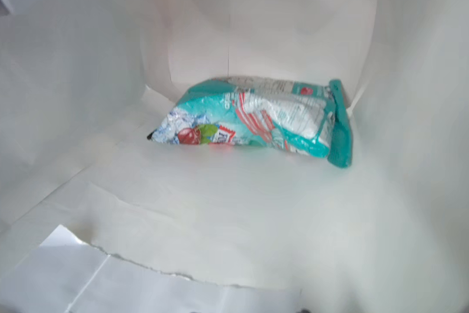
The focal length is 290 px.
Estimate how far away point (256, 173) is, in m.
0.218
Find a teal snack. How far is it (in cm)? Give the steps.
Location: (258, 119)
Edge pixels: (177, 101), (349, 125)
Size in the image = √((349 − 177)² + (125 − 101)²) = 174 px
Real size ≈ 13.7 cm
Distance = focal length × real size ÷ size in the image = 290 × 13.7 ÷ 174 = 22.8 cm
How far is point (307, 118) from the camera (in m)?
0.211
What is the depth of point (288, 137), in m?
0.217
